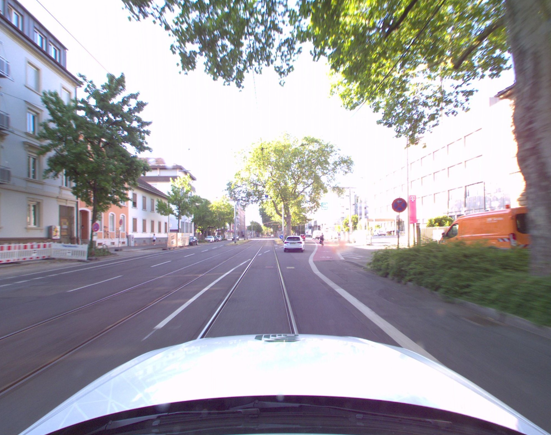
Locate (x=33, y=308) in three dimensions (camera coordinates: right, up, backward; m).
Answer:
(-5.29, -1.96, -5.72)

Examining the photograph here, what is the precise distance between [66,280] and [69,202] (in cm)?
1751

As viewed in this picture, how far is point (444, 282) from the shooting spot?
6.42m

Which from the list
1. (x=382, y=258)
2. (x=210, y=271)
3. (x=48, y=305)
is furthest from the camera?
(x=210, y=271)

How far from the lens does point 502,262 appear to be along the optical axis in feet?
20.7

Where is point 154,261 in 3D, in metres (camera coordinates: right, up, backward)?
(-7.61, -2.71, -16.60)

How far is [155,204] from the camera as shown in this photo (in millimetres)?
41963

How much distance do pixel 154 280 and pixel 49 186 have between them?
61.4 ft

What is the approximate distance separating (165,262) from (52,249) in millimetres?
7348

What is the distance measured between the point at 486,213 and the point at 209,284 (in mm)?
12567

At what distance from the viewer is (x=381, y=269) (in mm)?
10011

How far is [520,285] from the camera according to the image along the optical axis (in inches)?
186

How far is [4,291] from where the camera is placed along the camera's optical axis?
771cm

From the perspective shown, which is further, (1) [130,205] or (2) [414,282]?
(1) [130,205]

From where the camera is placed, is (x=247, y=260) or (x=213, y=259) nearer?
(x=247, y=260)

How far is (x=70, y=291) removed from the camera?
7585 mm

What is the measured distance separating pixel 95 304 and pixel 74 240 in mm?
22637

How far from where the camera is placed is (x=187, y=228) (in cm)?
6023

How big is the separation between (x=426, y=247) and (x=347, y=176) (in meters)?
45.5

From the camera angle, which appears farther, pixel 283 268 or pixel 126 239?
pixel 126 239

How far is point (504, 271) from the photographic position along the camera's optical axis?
6.10m

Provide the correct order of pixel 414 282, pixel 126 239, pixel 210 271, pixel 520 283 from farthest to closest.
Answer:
pixel 126 239, pixel 210 271, pixel 414 282, pixel 520 283

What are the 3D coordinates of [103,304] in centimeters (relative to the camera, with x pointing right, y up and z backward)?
(-393, -196, -600)
